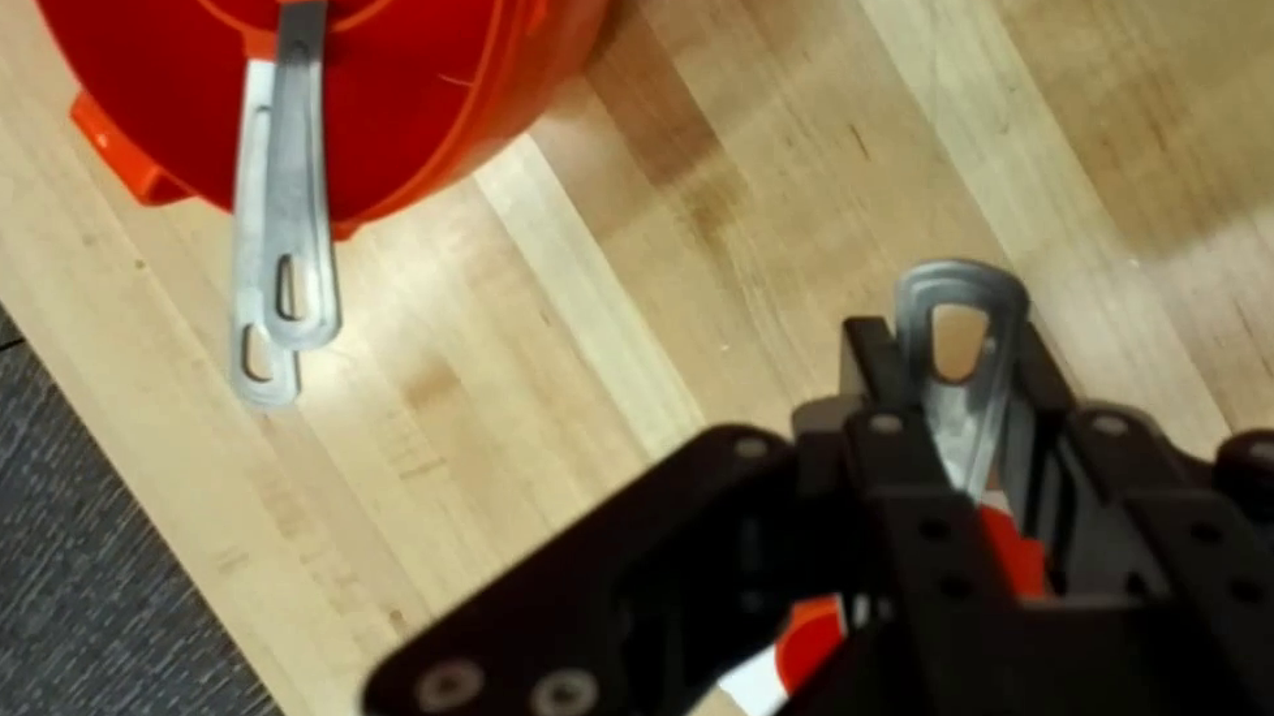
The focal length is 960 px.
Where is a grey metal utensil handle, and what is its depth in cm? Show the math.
Pixel: (296, 266)
Edge pixels: (286, 4), (301, 351)
Apparent span = √((301 - 286)² + (351 - 4)²) = 347 px
Physical span ≈ 7.5 cm
Depth = focal length × physical span / apparent span = 960 × 7.5 / 347 = 20.7 cm
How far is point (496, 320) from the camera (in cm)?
31.0
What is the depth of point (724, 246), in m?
0.271
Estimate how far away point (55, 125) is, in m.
0.361
